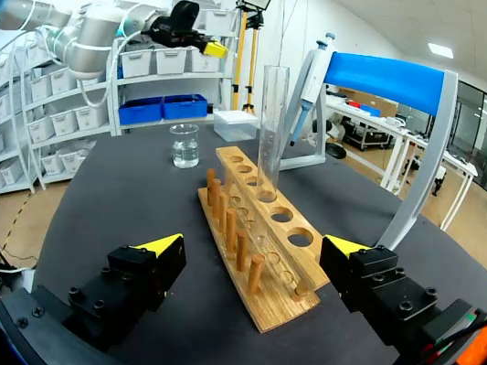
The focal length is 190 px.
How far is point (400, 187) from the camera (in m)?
1.72
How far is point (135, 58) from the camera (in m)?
1.19
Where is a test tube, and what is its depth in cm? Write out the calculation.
Location: (271, 143)
Edges: (260, 133), (283, 134)
Apparent span = sqrt((283 - 260)**2 + (134 - 133)**2) = 23 px
Real span ~ 1.9 cm
Depth = focal length * real span / apparent span = 190 * 1.9 / 23 = 15.7 cm
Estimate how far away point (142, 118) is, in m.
1.47
